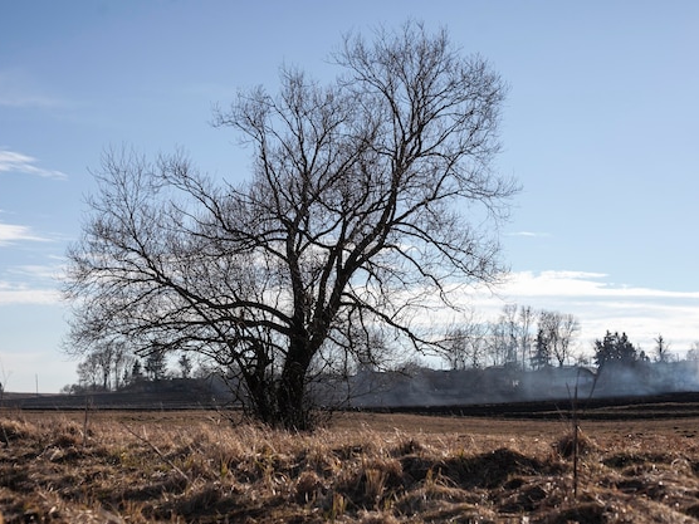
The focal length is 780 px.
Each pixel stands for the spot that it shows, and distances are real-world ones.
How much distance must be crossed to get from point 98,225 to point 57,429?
732 centimetres

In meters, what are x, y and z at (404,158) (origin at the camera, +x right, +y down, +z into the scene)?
(1.25, -2.35, 17.87)

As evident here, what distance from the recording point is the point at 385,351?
1726cm

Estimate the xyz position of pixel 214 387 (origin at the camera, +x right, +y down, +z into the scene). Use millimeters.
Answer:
(-3270, 3042, 19006)

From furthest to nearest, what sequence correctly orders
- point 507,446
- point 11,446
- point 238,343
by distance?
1. point 238,343
2. point 11,446
3. point 507,446

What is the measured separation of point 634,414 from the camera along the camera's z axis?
41810 mm

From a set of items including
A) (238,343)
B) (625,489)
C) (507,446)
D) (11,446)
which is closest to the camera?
(625,489)

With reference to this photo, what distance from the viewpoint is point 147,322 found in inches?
672

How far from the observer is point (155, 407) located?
50236 millimetres

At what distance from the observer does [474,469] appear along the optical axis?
7711 mm

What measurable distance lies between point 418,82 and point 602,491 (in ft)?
43.9

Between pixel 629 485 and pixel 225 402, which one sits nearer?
pixel 629 485

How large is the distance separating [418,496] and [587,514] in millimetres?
1543

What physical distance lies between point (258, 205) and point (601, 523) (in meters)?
12.3

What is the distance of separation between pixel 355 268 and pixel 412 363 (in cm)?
253

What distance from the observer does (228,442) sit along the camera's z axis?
9.12 meters

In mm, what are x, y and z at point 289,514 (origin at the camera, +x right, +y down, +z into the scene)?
(-535, 2263, 7031)

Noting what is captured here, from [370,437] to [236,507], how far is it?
2.22 m

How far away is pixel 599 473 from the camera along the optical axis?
7.12m

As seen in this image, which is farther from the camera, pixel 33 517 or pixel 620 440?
pixel 620 440

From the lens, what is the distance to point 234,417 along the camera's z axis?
689 inches

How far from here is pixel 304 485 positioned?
7585 mm

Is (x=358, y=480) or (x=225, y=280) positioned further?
(x=225, y=280)
